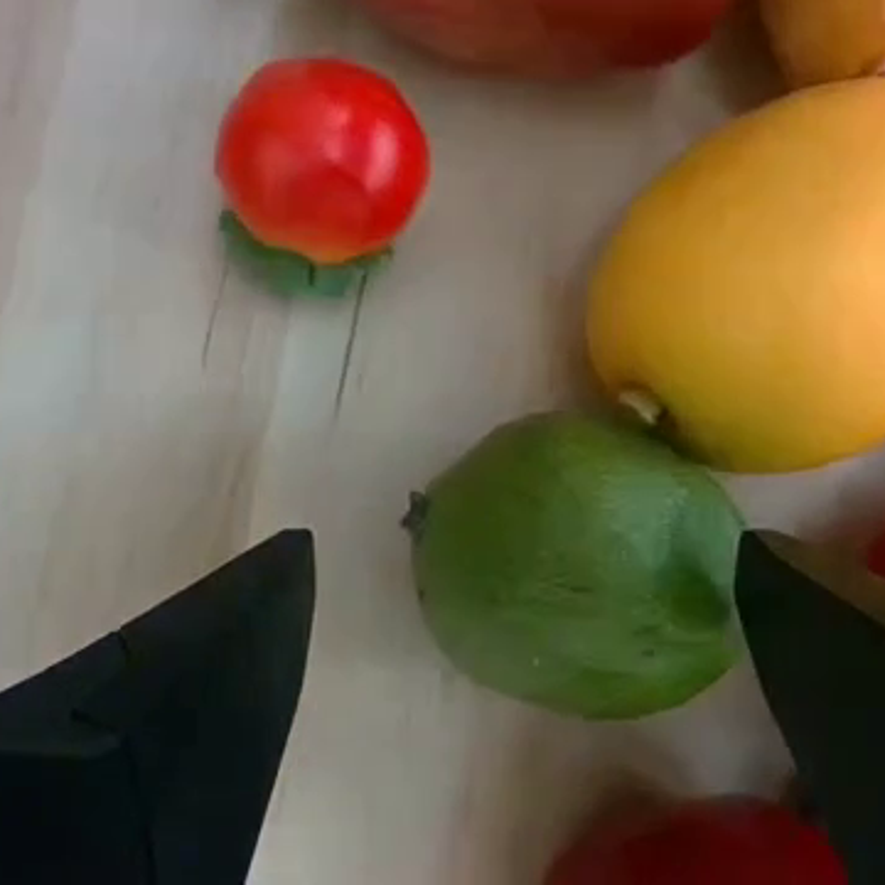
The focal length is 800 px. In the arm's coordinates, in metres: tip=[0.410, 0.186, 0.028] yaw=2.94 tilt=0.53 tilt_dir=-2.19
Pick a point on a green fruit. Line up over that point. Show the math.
Green fruit: pixel (576, 529)
Going straight down, the gripper lands at: (548, 571)
Offset right in the image: about 0.003 m
Offset up in the image: about 0.006 m
Image right, in the arm's axes = (cos(yaw), sin(yaw)) = (cos(2.94), sin(2.94)) = (-0.980, 0.200)
Image up, in the arm's axes = (-sin(yaw), cos(yaw)) = (-0.200, -0.980)
Move = offset right * image right + offset up * image up = 0.003 * (-0.980, 0.200) + 0.006 * (-0.200, -0.980) = (-0.004, -0.005) m
New position = tip + move = (0.410, 0.186) + (-0.004, -0.005) = (0.406, 0.181) m
Length of the move = sqrt((-0.004)^2 + (-0.005)^2) = 0.006 m
Lined up already (within 0.02 m)? 0.006 < 0.02, so yes
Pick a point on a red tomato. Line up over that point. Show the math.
Red tomato: pixel (323, 156)
Going straight down, the gripper lands at: (548, 571)
Offset right in the image: about -0.031 m
Offset up in the image: about 0.059 m
Image right, in the arm's axes = (cos(yaw), sin(yaw)) = (cos(2.94), sin(2.94)) = (-0.980, 0.200)
Image up, in the arm's axes = (-sin(yaw), cos(yaw)) = (-0.200, -0.980)
Move = offset right * image right + offset up * image up = -0.031 * (-0.980, 0.200) + 0.059 * (-0.200, -0.980) = (0.019, -0.064) m
New position = tip + move = (0.410, 0.186) + (0.019, -0.064) = (0.429, 0.122) m
Length of the move = sqrt(0.019^2 + (-0.064)^2) = 0.067 m
Lined up already (within 0.02 m)? 0.067 >= 0.02, so no
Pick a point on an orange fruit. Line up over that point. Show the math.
Orange fruit: pixel (810, 261)
Going straight down, the gripper lands at: (548, 571)
Offset right in the image: about 0.032 m
Offset up in the image: about 0.041 m
Image right, in the arm's axes = (cos(yaw), sin(yaw)) = (cos(2.94), sin(2.94)) = (-0.980, 0.200)
Image up, in the arm's axes = (-sin(yaw), cos(yaw)) = (-0.200, -0.980)
Move = offset right * image right + offset up * image up = 0.032 * (-0.980, 0.200) + 0.041 * (-0.200, -0.980) = (-0.040, -0.034) m
New position = tip + move = (0.410, 0.186) + (-0.040, -0.034) = (0.370, 0.152) m
Length of the move = sqrt((-0.040)^2 + (-0.034)^2) = 0.052 m
Lined up already (within 0.02 m)? 0.052 >= 0.02, so no
